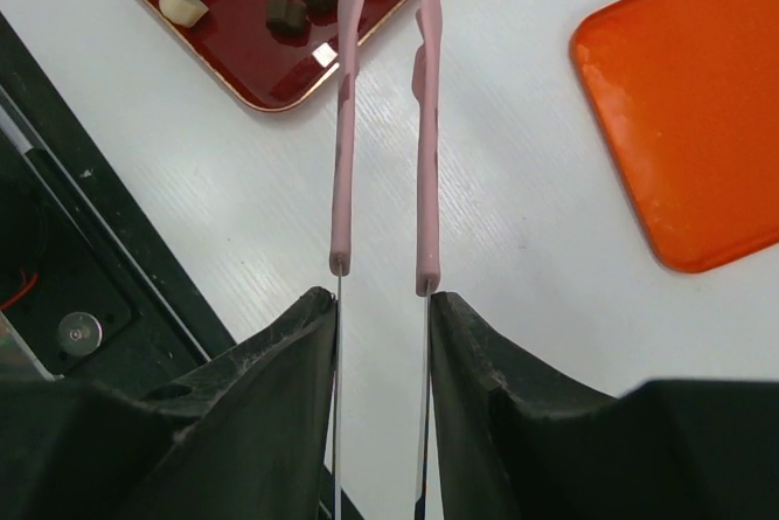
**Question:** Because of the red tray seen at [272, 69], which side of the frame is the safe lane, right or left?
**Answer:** Right.

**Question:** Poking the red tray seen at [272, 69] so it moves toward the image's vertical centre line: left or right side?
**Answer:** Left.

